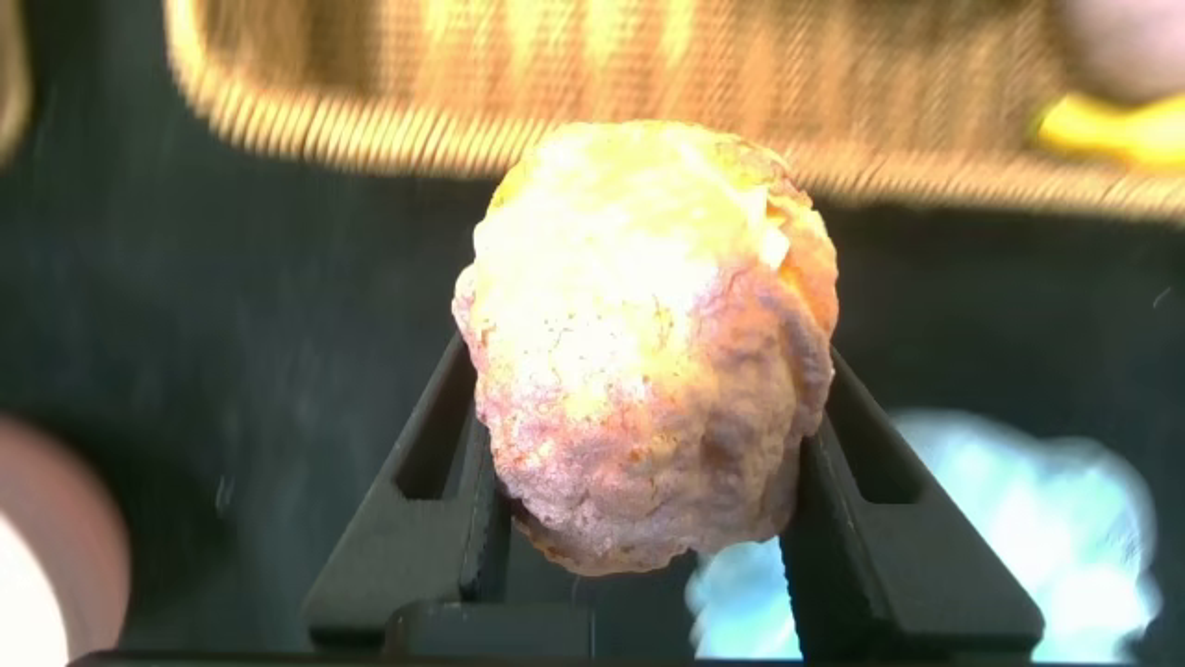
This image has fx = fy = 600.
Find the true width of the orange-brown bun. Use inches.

Somewhere near 1.9 inches.

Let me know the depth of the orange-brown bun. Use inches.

The orange-brown bun sits about 2.9 inches away.

